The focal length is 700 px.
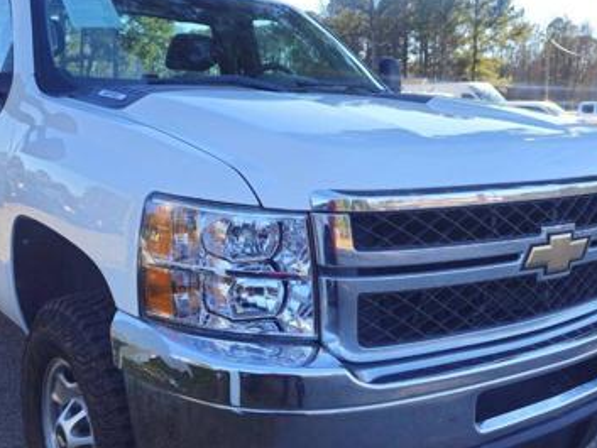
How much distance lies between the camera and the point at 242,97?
93.2 inches

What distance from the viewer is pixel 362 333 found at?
1638 mm

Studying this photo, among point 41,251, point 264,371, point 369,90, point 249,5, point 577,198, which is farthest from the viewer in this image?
point 249,5

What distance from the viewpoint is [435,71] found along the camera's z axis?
60.5 m

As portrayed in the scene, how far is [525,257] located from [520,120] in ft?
2.60

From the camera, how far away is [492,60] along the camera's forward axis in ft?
206

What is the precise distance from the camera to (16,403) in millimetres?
3372

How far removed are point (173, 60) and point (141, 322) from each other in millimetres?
1660

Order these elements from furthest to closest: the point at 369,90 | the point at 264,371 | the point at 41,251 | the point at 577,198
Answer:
1. the point at 369,90
2. the point at 41,251
3. the point at 577,198
4. the point at 264,371

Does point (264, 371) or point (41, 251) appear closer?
point (264, 371)

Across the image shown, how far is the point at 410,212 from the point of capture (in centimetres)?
166

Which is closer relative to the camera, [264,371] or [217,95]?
[264,371]

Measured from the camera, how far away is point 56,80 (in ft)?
8.44

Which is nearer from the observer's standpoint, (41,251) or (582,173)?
(582,173)

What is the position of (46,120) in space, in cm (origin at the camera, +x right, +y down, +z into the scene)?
(-84, -35, 235)

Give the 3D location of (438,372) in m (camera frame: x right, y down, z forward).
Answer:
(0.34, 0.36, 1.68)

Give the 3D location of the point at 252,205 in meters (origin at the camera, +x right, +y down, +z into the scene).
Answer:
(-0.10, -0.04, 1.60)

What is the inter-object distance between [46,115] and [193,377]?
1.23 metres

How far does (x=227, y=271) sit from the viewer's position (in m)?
1.60

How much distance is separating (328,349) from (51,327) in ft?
3.06

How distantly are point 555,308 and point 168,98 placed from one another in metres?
1.32

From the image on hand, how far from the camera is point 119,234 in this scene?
181 cm

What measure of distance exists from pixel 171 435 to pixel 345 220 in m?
0.65
